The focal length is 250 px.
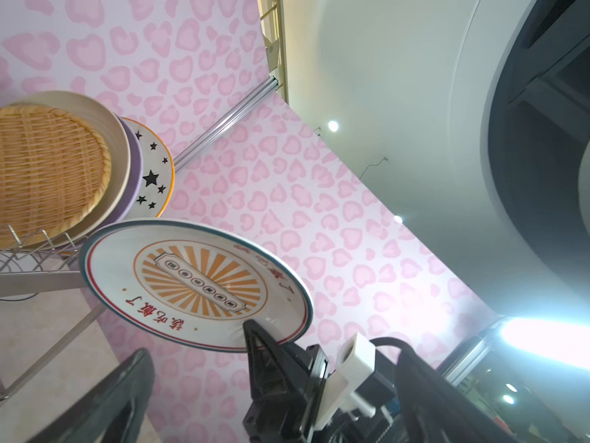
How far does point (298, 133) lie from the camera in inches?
35.92

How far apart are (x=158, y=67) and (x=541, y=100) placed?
228.9 centimetres

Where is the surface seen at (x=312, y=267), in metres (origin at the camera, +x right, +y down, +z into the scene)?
(0.053, 0.142, 0.819)

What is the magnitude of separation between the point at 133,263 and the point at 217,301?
8.4 centimetres

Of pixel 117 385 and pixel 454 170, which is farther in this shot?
pixel 454 170

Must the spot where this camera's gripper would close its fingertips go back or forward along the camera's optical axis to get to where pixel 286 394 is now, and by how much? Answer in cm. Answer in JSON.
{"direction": "forward", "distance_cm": 14.3}

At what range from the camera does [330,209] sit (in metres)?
0.86

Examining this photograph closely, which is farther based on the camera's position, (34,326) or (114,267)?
(34,326)

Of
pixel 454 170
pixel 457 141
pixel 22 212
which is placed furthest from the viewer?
pixel 454 170

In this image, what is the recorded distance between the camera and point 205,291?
0.22m

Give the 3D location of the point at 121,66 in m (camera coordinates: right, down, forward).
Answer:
(-0.402, -0.335, 0.535)

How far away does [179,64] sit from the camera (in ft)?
2.08

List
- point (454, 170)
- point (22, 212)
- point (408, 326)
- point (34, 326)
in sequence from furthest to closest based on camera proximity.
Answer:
point (454, 170), point (408, 326), point (34, 326), point (22, 212)

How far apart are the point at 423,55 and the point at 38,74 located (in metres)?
1.94

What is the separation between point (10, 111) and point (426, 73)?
2.06 metres

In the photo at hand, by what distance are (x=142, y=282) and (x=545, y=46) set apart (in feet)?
7.64

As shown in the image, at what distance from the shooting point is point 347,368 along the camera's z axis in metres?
0.22

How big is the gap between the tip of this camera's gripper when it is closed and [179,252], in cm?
12.4

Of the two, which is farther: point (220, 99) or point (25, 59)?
point (220, 99)

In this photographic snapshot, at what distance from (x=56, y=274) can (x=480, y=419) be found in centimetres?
34.1

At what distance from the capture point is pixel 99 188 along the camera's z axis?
272 millimetres

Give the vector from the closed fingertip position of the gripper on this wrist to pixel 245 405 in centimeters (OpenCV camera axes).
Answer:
(-14.1, 46.1, 63.4)

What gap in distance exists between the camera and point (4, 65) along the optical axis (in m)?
0.39

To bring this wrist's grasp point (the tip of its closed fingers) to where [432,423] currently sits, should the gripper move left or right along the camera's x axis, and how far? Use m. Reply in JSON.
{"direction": "right", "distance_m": 0.052}

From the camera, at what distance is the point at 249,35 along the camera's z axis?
0.74 metres

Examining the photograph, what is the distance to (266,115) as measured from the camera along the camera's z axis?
92.2 centimetres

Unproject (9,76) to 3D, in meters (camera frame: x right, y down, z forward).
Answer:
(-0.526, -0.250, 0.405)
